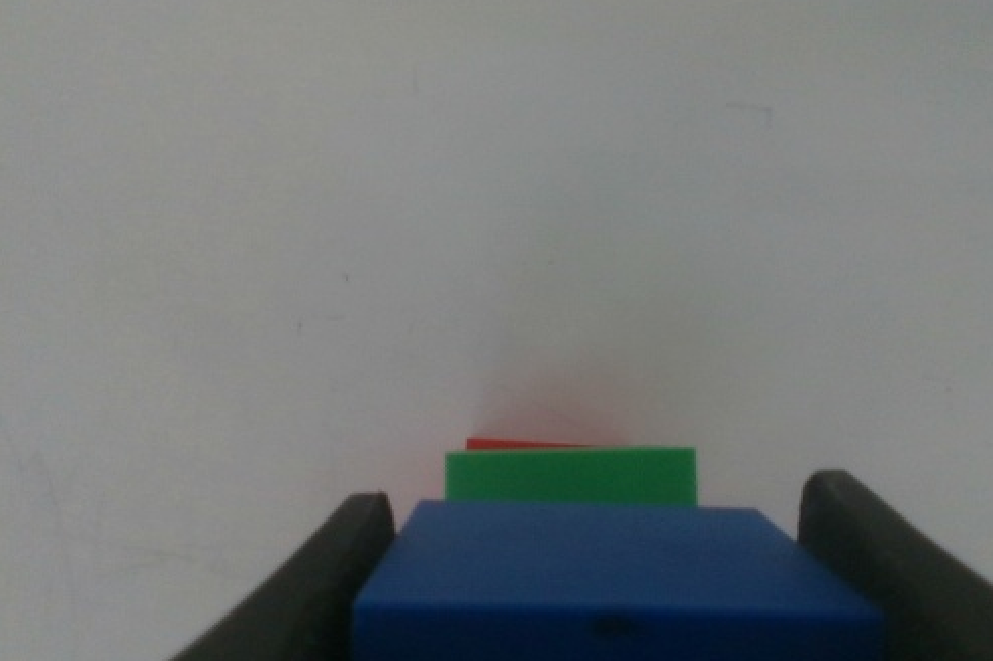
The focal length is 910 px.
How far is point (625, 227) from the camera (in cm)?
29.9
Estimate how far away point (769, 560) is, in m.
0.13
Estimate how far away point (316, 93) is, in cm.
29.3
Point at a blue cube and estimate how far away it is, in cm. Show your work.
Pixel: (524, 593)
Edges: (360, 593), (854, 593)
Apparent size = 854 - 360 = 494 px
Real size ~ 5.4 cm
Depth = focal length * real size / apparent size = 910 * 5.4 / 494 = 9.9 cm
